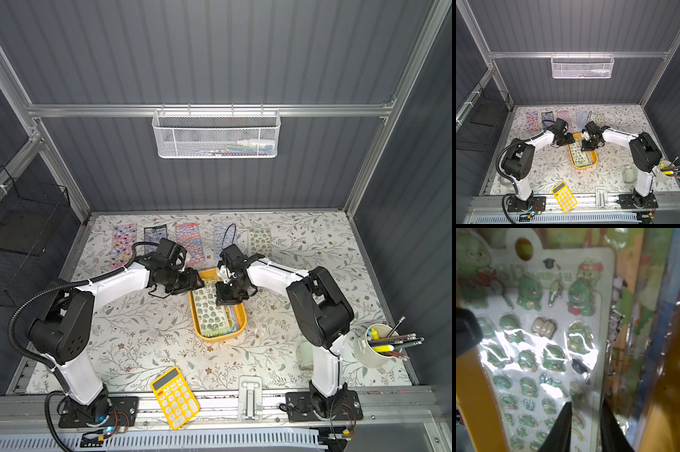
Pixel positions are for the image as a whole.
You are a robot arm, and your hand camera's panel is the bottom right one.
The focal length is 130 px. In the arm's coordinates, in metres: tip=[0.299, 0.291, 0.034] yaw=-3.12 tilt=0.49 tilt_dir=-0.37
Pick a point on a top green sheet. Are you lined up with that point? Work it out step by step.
Top green sheet: pixel (549, 325)
Spot straight below the gripper: (587, 409)
Gap right in the image ≈ -0.021 m
Gap up in the image ≈ 0.060 m
Image right, in the arm's axes = (cos(yaw), sin(yaw)) = (cos(-3.12), sin(-3.12)) = (-1.000, -0.022)
Image up, in the arm's axes = (-sin(yaw), cos(yaw)) = (0.022, -1.000)
Move = gap right · image right + gap up · image up = -0.021 · (-1.000, -0.022) + 0.060 · (0.022, -1.000) = (0.022, -0.060) m
Goal = tip + move = (0.299, 0.291) + (0.022, -0.060) = (0.321, 0.231) m
Length of the move = √(0.022² + (-0.060)²) = 0.064 m
Lined up (within 0.02 m)? 0.064 ≥ 0.02, so no
